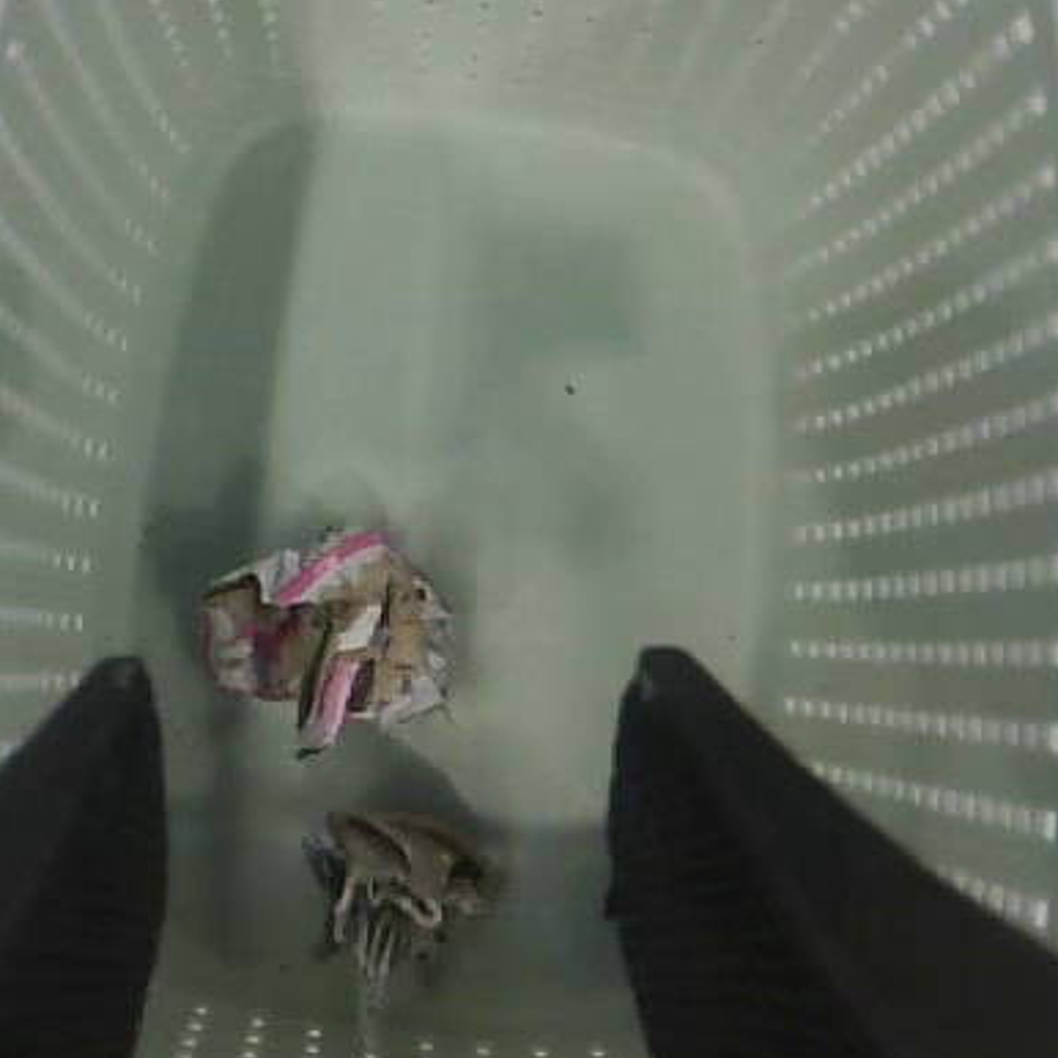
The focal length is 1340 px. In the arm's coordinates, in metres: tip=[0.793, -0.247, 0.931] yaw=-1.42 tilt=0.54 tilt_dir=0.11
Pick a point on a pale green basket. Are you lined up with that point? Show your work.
Pale green basket: pixel (911, 352)
Spot straight below the gripper: (355, 627)
Error right in the picture: about 0.094 m
Error up in the picture: about 0.045 m
Picture right, in the arm's axes = (cos(yaw), sin(yaw)) = (cos(-1.42), sin(-1.42)) = (0.150, -0.989)
Picture up, in the arm's axes = (-sin(yaw), cos(yaw)) = (0.989, 0.150)
Move = error right * picture right + error up * picture up = 0.094 * (0.150, -0.989) + 0.045 * (0.989, 0.150) = (0.059, -0.086) m
Goal = tip + move = (0.793, -0.247) + (0.059, -0.086) = (0.852, -0.333) m
Distance to move = sqrt(0.059^2 + (-0.086)^2) = 0.104 m
Lined up (within 0.02 m)? 0.104 >= 0.02, so no
